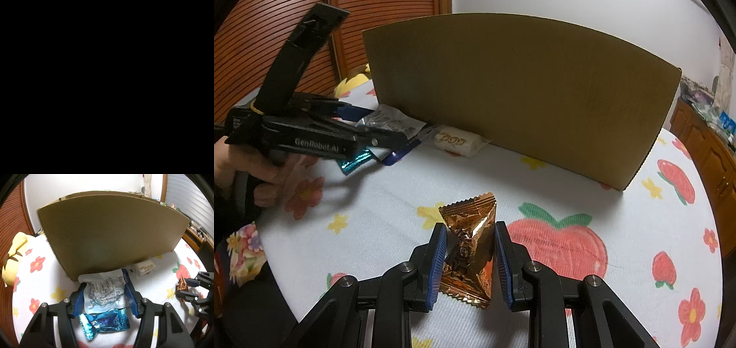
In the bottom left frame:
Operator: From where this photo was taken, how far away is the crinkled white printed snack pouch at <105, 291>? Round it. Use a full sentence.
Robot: The distance from the camera to the crinkled white printed snack pouch at <105, 291> is 4 in.
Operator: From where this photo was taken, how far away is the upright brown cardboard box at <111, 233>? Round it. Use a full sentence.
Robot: The distance from the camera to the upright brown cardboard box at <111, 233> is 3 in.
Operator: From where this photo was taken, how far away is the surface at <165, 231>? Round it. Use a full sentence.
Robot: The distance from the camera to the surface at <165, 231> is 4 in.
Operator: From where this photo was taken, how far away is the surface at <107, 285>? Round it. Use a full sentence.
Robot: The distance from the camera to the surface at <107, 285> is 4 in.
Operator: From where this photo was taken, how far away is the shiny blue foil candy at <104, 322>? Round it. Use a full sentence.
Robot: The distance from the camera to the shiny blue foil candy at <104, 322> is 3 in.
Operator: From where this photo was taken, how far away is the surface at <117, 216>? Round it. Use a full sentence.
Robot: The distance from the camera to the surface at <117, 216> is 3 in.
